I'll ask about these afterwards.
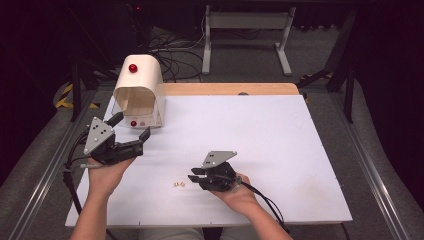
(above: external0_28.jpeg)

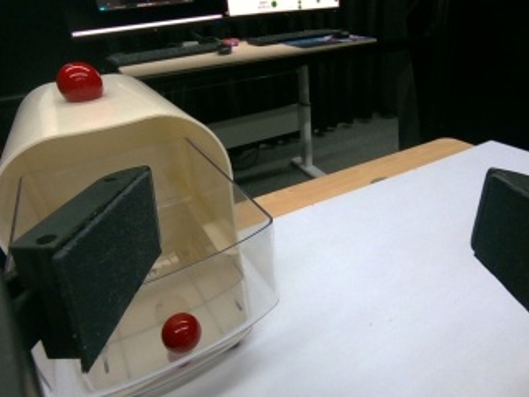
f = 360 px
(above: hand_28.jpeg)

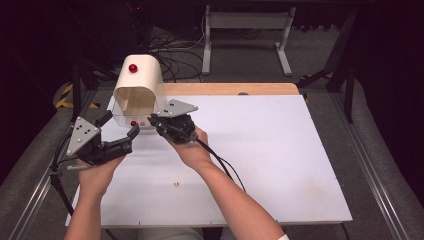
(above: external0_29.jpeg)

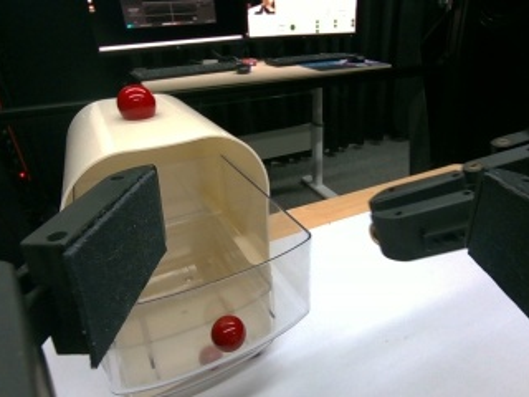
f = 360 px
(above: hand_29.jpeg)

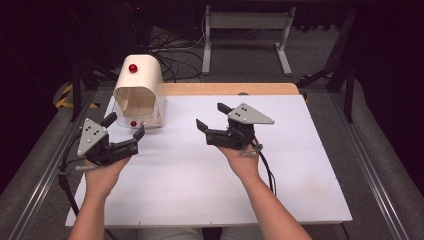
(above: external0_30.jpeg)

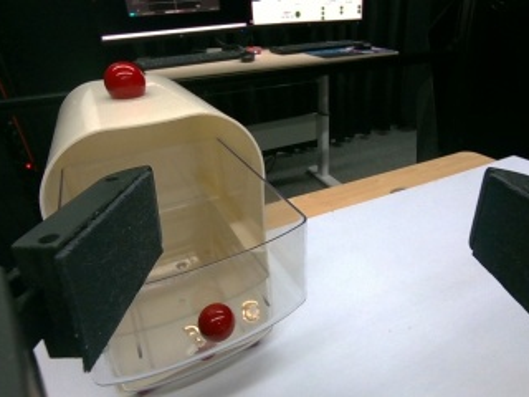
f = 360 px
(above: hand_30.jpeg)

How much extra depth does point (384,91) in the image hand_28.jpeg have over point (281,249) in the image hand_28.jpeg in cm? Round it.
Point (384,91) in the image hand_28.jpeg is farther by 206 centimetres.
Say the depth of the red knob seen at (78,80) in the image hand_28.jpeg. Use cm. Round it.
About 23 centimetres.
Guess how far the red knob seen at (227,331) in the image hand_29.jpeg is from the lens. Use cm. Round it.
I'd say 17 centimetres.
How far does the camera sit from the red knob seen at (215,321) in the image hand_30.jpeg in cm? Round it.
Close to 16 centimetres.
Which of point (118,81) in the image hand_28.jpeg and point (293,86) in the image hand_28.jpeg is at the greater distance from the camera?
Point (293,86) in the image hand_28.jpeg is further.
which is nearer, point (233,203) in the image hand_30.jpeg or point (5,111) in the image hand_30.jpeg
Point (233,203) in the image hand_30.jpeg.
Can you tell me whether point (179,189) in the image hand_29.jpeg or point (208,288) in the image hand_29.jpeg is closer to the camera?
Point (208,288) in the image hand_29.jpeg is the nearer one.
